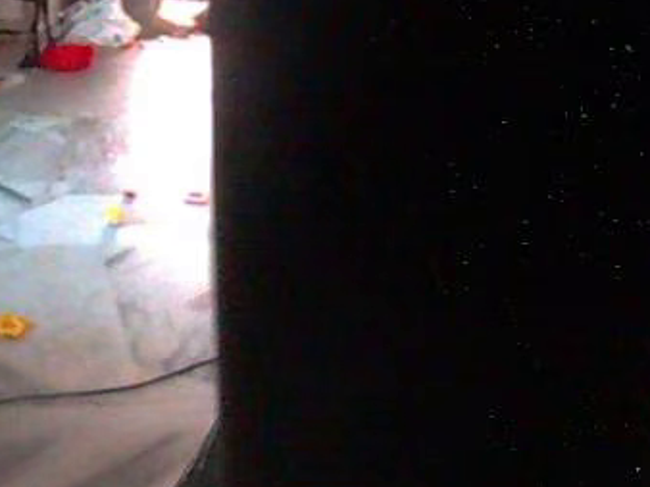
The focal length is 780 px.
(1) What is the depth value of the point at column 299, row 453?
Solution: 5.2 centimetres.
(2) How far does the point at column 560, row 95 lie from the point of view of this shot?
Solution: 4.3 centimetres.
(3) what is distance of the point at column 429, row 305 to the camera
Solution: 4.8 centimetres.
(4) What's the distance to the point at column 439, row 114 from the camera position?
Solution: 4.4 centimetres.
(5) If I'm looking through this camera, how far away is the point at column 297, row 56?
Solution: 4.4 centimetres.
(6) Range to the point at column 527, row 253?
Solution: 4.6 centimetres.
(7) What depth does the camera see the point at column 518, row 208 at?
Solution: 4.5 centimetres.
